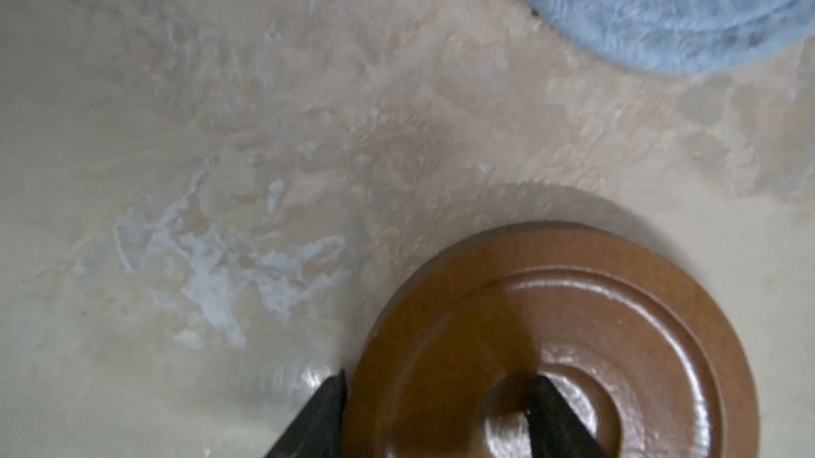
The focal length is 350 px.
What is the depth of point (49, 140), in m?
0.093
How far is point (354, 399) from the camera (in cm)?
8.7
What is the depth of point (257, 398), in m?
0.100
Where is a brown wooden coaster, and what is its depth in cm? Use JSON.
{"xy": [578, 356], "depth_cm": 9.0}
